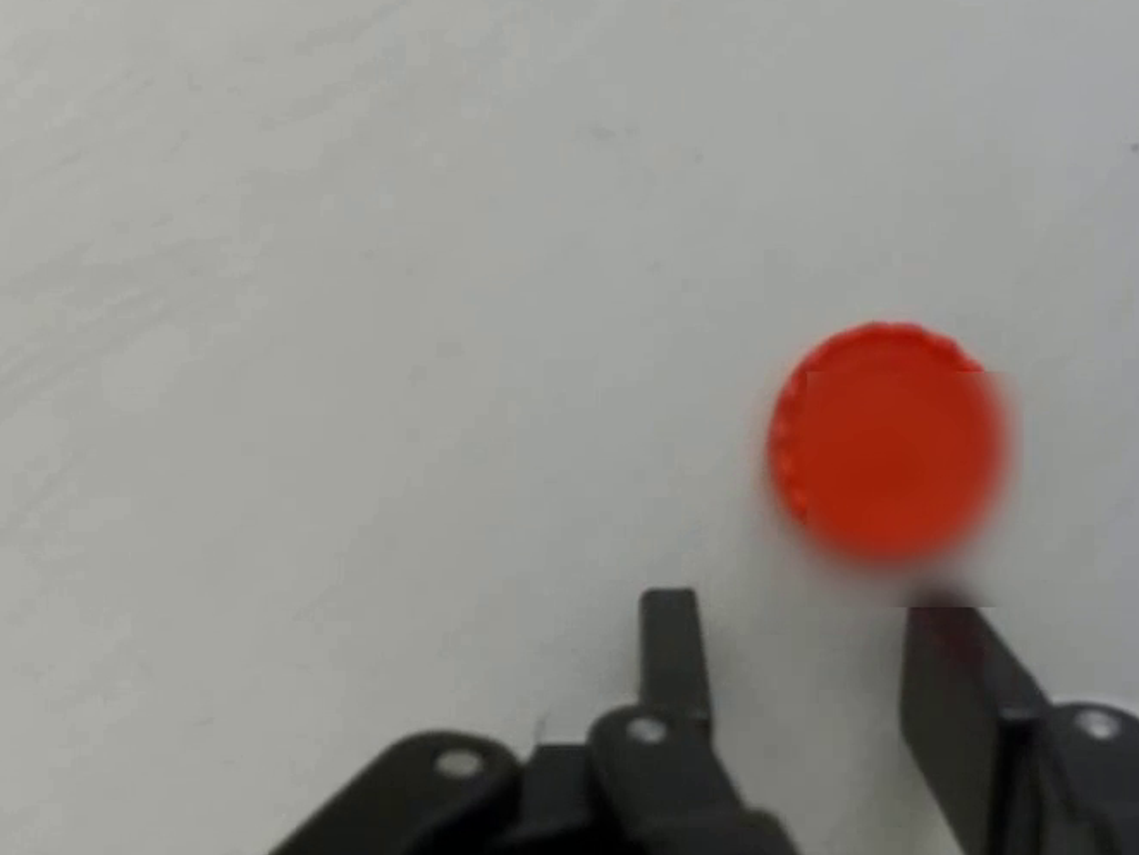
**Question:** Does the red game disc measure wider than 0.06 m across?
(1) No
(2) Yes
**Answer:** 1

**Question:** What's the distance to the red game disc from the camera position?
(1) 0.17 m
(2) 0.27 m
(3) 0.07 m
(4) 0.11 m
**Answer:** 1

